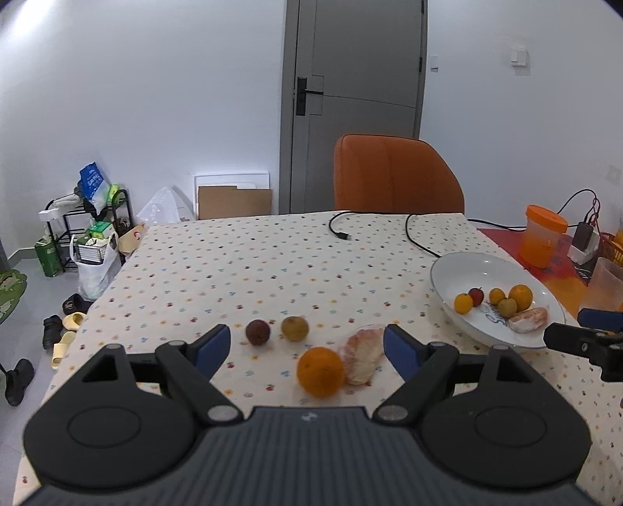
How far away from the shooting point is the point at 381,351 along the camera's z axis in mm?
270

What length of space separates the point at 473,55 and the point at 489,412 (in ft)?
5.341

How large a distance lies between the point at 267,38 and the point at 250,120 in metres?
0.524

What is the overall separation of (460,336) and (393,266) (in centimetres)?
16.2

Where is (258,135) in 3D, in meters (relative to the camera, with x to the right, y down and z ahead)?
(-0.300, -0.733, 1.590)

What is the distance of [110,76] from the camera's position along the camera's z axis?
3.902 feet

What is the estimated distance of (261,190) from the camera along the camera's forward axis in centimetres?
167.9

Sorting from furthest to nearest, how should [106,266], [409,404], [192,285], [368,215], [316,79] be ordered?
[316,79]
[106,266]
[368,215]
[192,285]
[409,404]

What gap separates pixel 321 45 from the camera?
1345 millimetres

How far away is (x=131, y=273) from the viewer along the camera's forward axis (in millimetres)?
375

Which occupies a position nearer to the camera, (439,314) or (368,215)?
(439,314)

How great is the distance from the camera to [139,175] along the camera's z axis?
155.6 centimetres

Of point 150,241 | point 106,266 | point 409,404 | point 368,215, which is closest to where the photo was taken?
point 409,404

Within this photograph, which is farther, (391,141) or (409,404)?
(391,141)

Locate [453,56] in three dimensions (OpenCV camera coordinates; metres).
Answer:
(0.797, -1.122, 1.162)

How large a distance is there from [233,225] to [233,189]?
1203 mm

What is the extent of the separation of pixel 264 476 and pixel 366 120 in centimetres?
184.7

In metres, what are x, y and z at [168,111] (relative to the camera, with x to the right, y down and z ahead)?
(-0.828, -0.877, 1.406)

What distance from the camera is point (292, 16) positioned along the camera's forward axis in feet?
4.012

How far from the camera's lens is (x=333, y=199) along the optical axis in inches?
72.46

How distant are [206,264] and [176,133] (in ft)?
4.799

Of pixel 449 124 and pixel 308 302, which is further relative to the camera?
pixel 449 124

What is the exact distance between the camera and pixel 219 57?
1.303 meters
